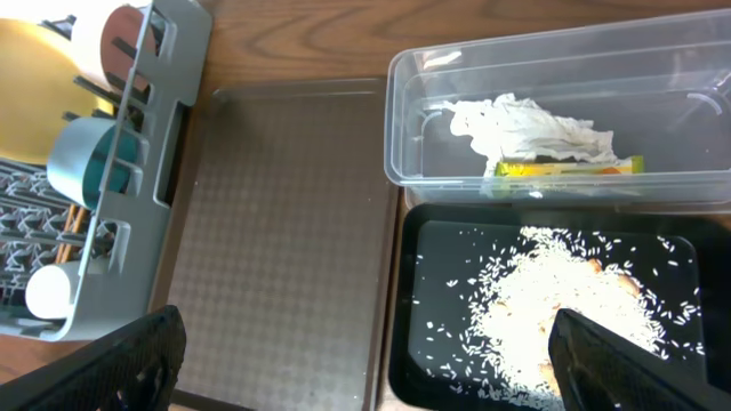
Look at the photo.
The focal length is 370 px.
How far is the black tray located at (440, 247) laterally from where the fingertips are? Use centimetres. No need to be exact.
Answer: Relative to the jaws, the side-to-side position of the black tray located at (440, 247) is 8 centimeters to the right.
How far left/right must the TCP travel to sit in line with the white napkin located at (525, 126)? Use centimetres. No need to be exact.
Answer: I need to move sideways to line up with the white napkin located at (525, 126), and the move is 16 centimeters to the right.
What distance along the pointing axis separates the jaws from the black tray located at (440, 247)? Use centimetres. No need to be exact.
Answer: Ignoring sideways offset, the black tray located at (440, 247) is ahead of the fingertips along the gripper's axis by 27 centimeters.
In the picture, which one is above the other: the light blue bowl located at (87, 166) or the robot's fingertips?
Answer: In the picture, the light blue bowl located at (87, 166) is above the robot's fingertips.
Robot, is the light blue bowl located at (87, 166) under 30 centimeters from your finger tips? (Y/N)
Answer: N
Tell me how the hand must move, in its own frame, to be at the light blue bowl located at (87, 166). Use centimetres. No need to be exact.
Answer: Using the gripper's own axes, the move from the fingertips to the light blue bowl located at (87, 166) is 30 centimeters to the left, 6 centimeters down and 31 centimeters forward.
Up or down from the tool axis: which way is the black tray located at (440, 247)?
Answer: In gripper coordinates, the vertical direction toward the black tray located at (440, 247) is down.
